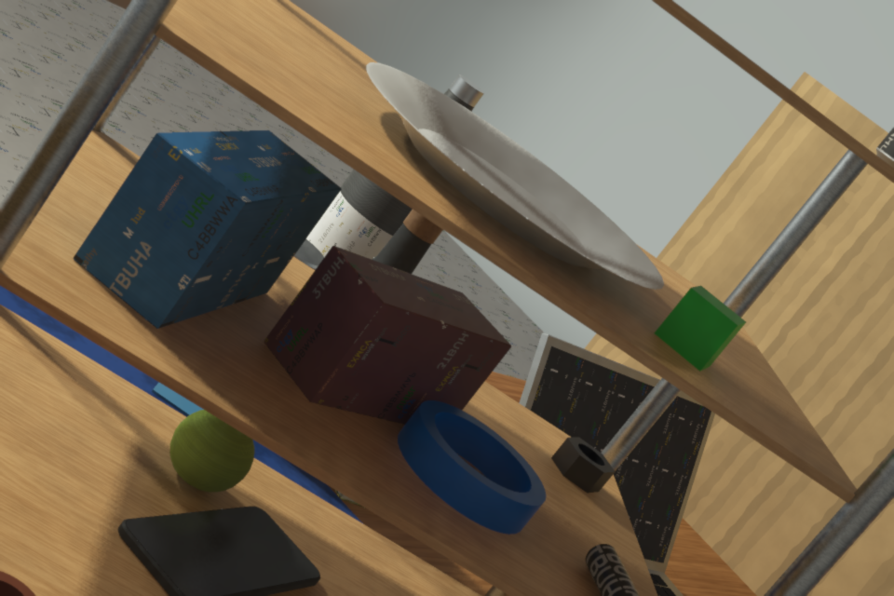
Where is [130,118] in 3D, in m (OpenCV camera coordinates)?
(-1.115, -0.632, 5.118)

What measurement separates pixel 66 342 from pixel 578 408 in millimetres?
493

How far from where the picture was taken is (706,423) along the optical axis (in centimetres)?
153.3

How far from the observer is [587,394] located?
1377 mm

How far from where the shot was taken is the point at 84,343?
1.141 metres

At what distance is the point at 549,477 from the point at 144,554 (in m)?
0.294

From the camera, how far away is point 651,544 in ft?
4.932

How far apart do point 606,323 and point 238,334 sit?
0.778 ft

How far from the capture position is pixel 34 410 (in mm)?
992

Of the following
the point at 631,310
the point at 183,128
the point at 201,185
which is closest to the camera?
the point at 201,185

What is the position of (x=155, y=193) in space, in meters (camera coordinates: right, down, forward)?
(-0.162, -0.058, 0.809)

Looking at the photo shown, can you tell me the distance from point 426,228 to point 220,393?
388 mm

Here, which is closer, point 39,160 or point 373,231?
point 39,160

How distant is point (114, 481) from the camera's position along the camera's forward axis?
97.9cm

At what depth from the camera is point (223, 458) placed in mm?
1017

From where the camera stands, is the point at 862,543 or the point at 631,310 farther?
the point at 862,543

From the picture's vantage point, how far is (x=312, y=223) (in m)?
0.957
